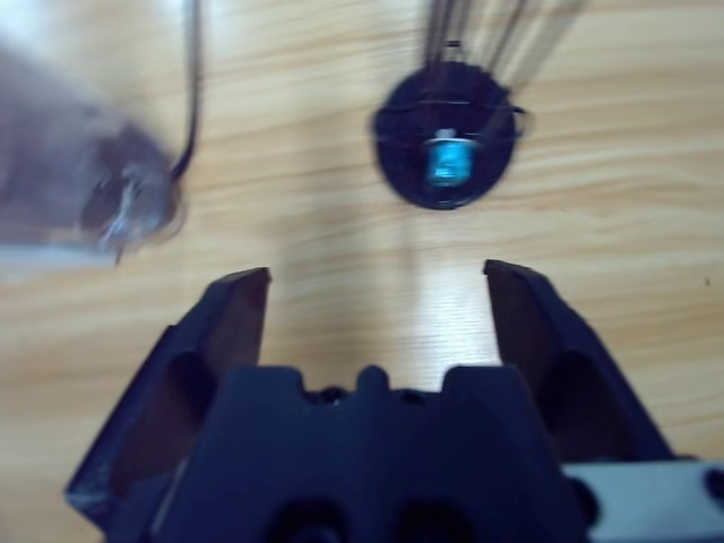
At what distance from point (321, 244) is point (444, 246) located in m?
0.10

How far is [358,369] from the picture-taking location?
278 millimetres

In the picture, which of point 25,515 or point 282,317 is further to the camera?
point 25,515

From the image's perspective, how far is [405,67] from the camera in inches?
10.57

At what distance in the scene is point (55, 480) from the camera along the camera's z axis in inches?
11.90

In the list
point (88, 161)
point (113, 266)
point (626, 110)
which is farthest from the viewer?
point (113, 266)

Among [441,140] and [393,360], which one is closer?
[441,140]

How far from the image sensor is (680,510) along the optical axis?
0.04 metres

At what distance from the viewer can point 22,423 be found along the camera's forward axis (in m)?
0.30

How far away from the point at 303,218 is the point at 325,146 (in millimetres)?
62

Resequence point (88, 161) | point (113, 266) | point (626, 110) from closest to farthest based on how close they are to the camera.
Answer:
point (88, 161) → point (626, 110) → point (113, 266)

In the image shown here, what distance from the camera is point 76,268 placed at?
11.18 inches

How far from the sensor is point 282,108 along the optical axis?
276 millimetres

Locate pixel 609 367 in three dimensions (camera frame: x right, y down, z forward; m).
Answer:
(0.049, 0.016, 0.069)

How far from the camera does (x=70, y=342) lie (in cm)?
29.7

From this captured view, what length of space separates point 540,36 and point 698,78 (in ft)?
0.43

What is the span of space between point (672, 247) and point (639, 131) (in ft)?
0.31

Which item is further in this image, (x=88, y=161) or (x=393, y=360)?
(x=393, y=360)

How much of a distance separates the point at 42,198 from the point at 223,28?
0.21 metres

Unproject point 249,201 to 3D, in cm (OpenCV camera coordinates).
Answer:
(-10.2, -7.2, 28.1)

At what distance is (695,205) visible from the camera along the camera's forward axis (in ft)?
0.84

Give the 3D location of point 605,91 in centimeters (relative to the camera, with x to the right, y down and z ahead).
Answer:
(18.2, -15.4, 25.8)

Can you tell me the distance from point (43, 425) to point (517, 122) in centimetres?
49.0
